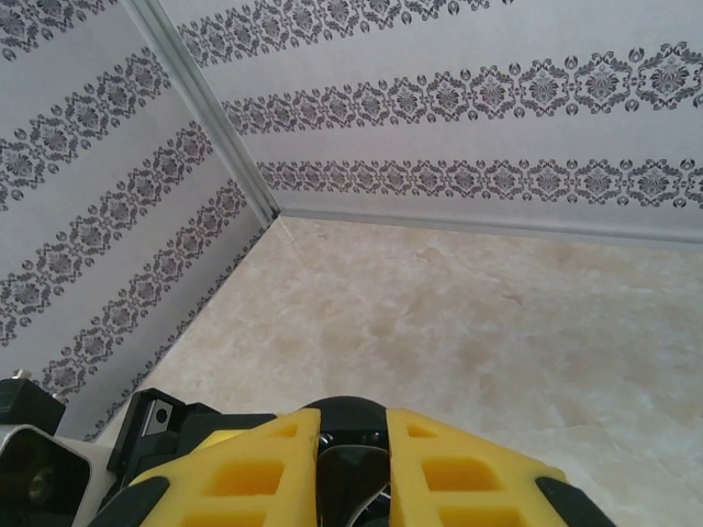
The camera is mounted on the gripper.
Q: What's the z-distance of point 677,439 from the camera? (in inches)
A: Estimated at 15.5 in.
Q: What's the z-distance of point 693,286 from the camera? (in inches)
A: Estimated at 19.2 in.
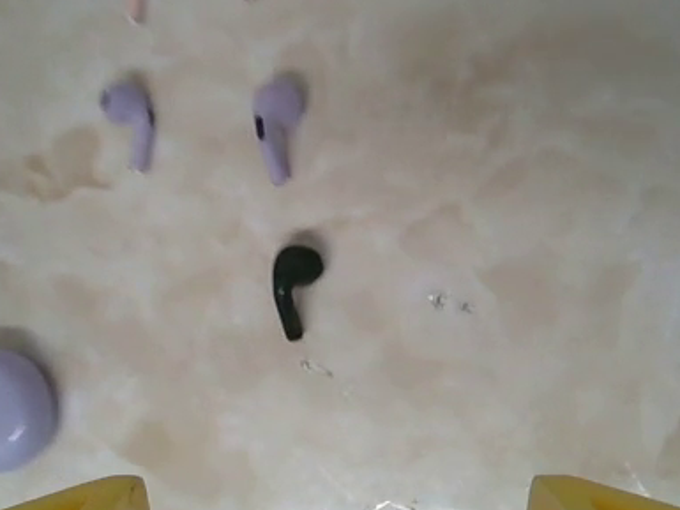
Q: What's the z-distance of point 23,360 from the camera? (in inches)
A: Estimated at 11.0 in.
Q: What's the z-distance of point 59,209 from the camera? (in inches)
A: Estimated at 10.9 in.
